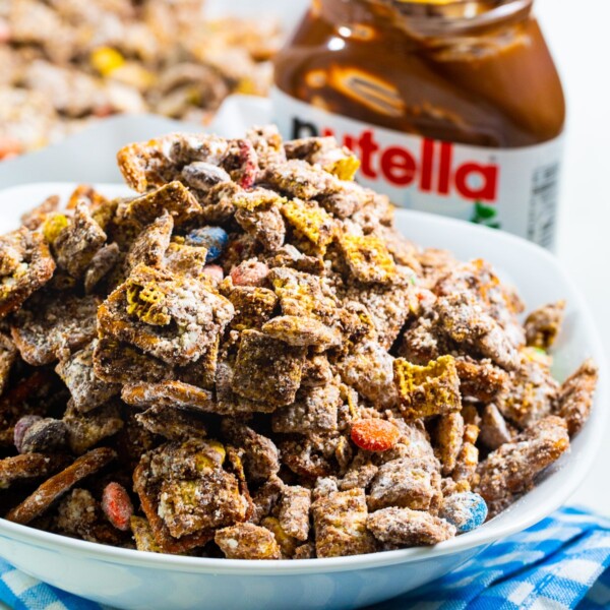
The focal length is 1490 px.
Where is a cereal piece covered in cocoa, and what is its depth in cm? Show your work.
Pixel: (165, 315)
Edge pixels: (100, 306), (228, 322)
Size in pixels = sqrt((228 - 100)^2 + (322 - 306)^2) = 129 px
True size: about 3.0 cm
Depth = focal length * true size / size in pixels = 1490 * 3.0 / 129 = 34.7 cm
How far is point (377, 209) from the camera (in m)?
0.397
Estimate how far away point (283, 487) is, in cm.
34.8
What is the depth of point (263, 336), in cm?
34.6
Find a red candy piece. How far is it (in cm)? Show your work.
Pixel: (374, 434)
Edge pixels: (352, 432), (399, 437)
Size in pixels = sqrt((399 - 352)^2 + (437 - 432)^2) = 47 px
True size: about 1.1 cm
Depth = focal length * true size / size in pixels = 1490 * 1.1 / 47 = 34.9 cm
